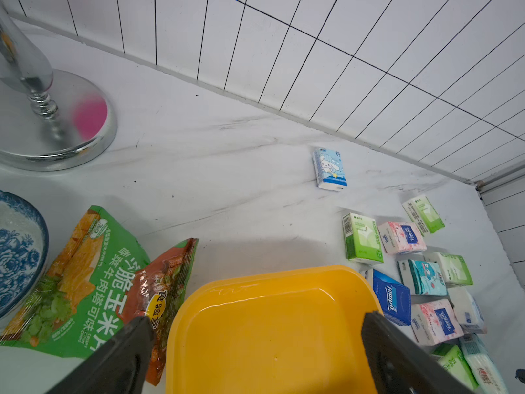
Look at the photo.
Give the along-axis distance from the fingertip plane to the crinkly foil snack bag at <89, 282>. Report lengths in cm. 7.9 centimetres
Is the crinkly foil snack bag at <89, 282> left or right of the robot hand? left
